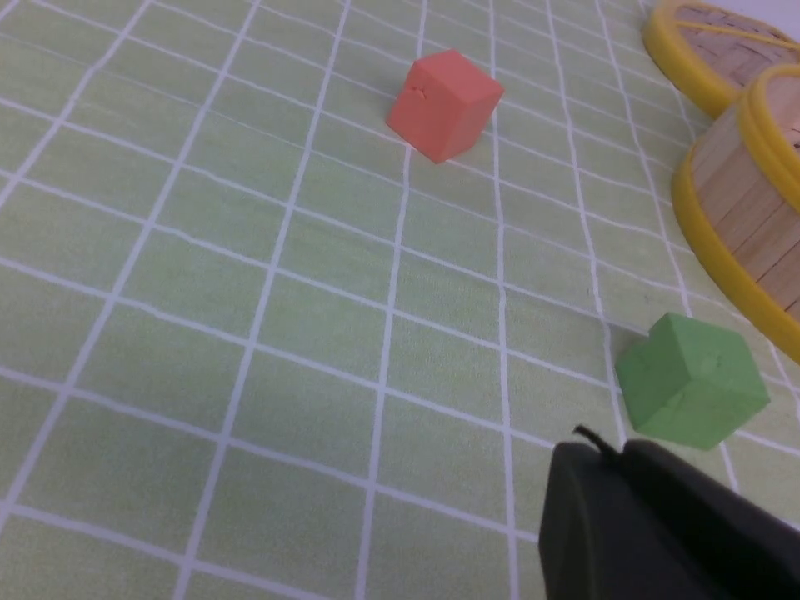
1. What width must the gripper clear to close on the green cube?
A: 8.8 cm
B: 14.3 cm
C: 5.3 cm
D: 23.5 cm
C
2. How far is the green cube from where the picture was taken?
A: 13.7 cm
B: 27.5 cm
B
